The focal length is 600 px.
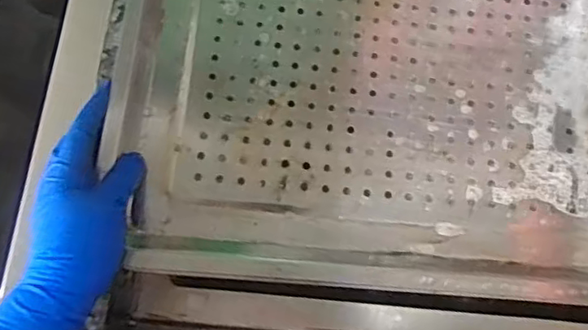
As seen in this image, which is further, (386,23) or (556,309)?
(386,23)

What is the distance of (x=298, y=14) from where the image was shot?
48.1 centimetres

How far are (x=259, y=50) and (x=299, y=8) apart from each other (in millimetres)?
50

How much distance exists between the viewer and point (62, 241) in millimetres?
393

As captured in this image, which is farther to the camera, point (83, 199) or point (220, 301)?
point (220, 301)

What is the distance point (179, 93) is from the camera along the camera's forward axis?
1.524 ft

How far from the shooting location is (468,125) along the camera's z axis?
1.541 feet

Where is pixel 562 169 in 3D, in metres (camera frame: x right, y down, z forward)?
(0.210, 0.003, 0.462)

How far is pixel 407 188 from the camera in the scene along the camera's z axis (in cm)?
45.7

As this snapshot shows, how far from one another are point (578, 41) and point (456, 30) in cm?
10.1

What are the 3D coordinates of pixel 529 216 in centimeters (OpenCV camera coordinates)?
(18.1, 3.8, 45.6)

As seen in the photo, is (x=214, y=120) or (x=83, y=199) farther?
(x=214, y=120)

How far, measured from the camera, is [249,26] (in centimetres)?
47.6

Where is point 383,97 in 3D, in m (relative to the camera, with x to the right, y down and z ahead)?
(0.072, -0.055, 0.472)

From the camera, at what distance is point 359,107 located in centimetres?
46.8

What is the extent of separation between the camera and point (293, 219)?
44.9cm

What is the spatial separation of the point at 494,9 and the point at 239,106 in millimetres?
230

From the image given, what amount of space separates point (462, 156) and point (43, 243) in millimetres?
303

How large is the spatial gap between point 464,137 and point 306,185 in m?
0.131

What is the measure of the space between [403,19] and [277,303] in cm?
25.2

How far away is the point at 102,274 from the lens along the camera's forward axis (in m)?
0.402
